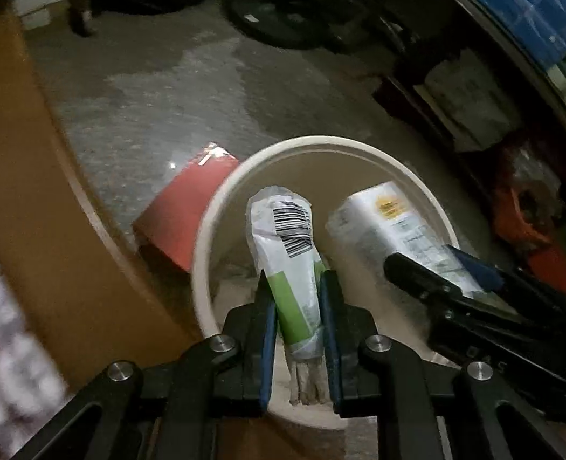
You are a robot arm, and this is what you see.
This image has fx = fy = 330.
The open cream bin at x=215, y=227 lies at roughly 0.260 metres from the camera.
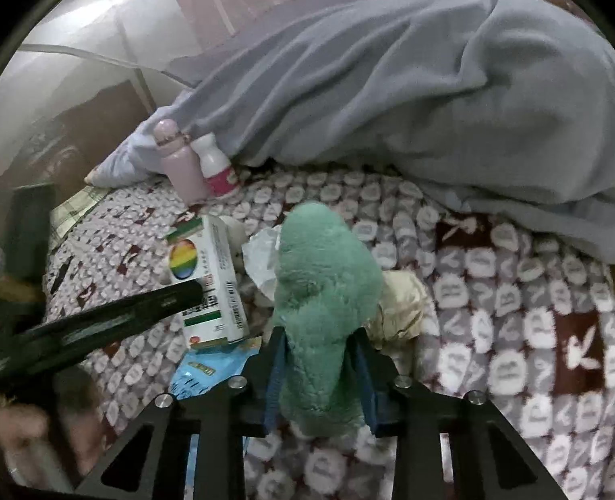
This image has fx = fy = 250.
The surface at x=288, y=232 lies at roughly 0.127 metres from the camera.
